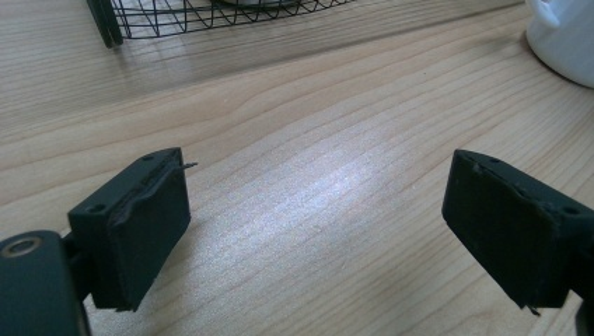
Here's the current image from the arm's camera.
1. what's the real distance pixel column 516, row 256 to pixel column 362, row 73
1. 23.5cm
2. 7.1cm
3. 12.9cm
3. 12.9cm
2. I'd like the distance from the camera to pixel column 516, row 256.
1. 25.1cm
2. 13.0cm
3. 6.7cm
3. 6.7cm
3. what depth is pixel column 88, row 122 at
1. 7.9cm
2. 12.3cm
2. 12.3cm
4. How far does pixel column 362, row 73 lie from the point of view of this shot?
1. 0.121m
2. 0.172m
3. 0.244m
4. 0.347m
2. 0.172m
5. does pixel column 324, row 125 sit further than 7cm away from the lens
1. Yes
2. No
1. Yes
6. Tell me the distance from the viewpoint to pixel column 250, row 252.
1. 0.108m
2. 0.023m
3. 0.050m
1. 0.108m
